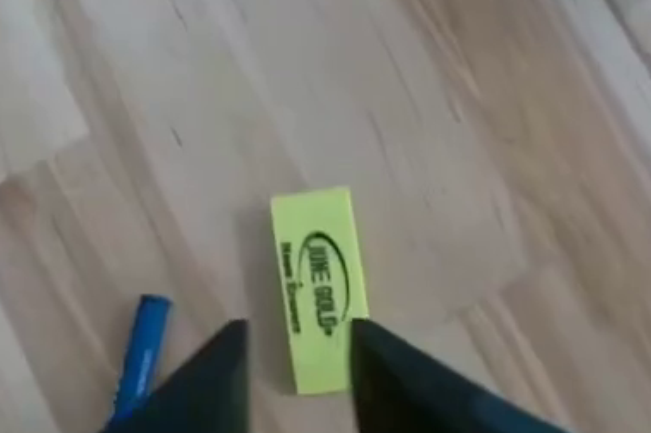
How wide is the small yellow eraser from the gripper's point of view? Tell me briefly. Approximately 2.0 centimetres.
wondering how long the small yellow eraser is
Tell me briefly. 4.9 centimetres or so.
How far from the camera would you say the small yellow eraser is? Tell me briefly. 13.6 centimetres.
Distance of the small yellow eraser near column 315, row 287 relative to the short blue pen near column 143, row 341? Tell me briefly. ~4.6 centimetres
